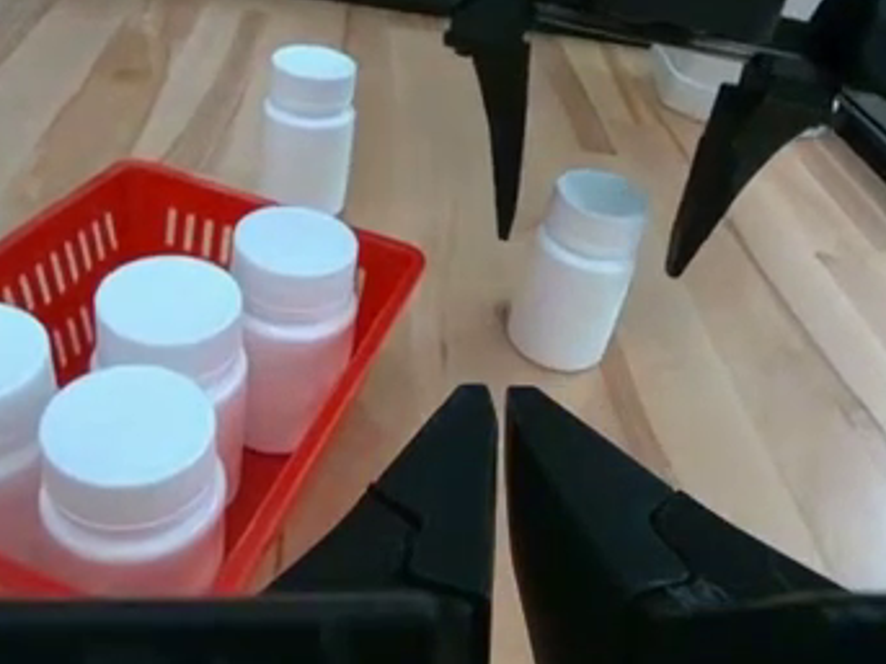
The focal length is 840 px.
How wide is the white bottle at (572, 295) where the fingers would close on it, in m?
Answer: 0.036
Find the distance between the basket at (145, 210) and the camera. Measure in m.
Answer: 0.292
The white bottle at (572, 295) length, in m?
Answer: 0.078
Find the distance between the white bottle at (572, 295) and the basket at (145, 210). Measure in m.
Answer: 0.155
